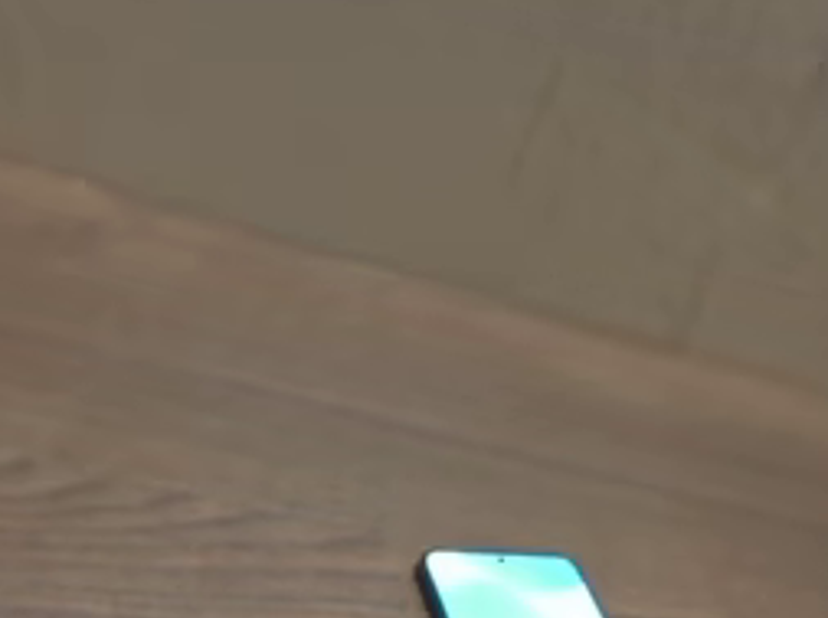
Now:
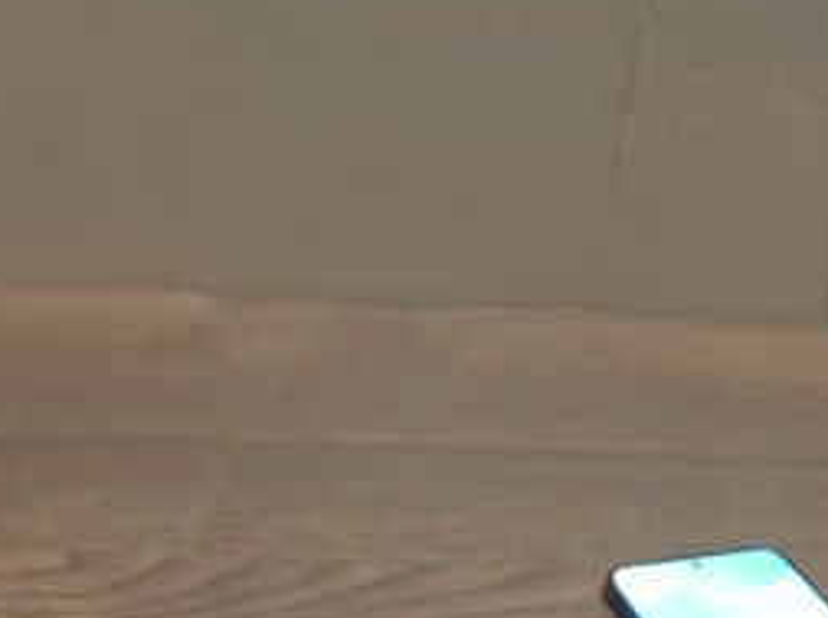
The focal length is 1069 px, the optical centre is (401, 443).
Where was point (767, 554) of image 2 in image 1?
[564, 562]
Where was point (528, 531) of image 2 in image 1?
[361, 498]
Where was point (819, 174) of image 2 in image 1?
[697, 217]
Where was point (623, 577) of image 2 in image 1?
[435, 559]
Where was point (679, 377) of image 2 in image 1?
[529, 376]
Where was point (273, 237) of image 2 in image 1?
[180, 150]
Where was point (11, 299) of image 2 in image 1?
out of view
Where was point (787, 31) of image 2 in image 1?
[700, 81]
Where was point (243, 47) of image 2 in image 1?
out of view
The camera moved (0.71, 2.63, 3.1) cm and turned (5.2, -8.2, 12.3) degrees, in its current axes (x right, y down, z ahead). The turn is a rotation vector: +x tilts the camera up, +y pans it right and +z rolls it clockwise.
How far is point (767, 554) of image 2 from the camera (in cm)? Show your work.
Match in image 1: (564, 562)
Lens distortion: small
Without the rotation = (564, 562) rotated by (-5.2, 8.2, -12.3) degrees = (761, 610)
Shift in y = 610 - 554 = 56 px
Pixels from centre = 610 - 443 = 167 px
Depth = (focal length * move down - pixels from centre * move ahead) / shift = (1069 * 2.63 - 167 * 3.1) / 56 = (2811.47 - 517.7) / 56 = 2293.77 / 56 = 41.0 cm
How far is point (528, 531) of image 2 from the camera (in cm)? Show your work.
Match in image 1: (361, 498)
Lens distortion: small
Without the rotation = (361, 498) rotated by (-5.2, 8.2, -12.3) degrees = (537, 587)
Shift in y = 587 - 531 = 56 px
Pixels from centre = 587 - 443 = 144 px
Depth = (focal length * move down - pixels from centre * move ahead) / shift = (1069 * 2.63 - 144 * 3.1) / 56 = (2811.47 - 446.4) / 56 = 2365.07 / 56 = 42.2 cm
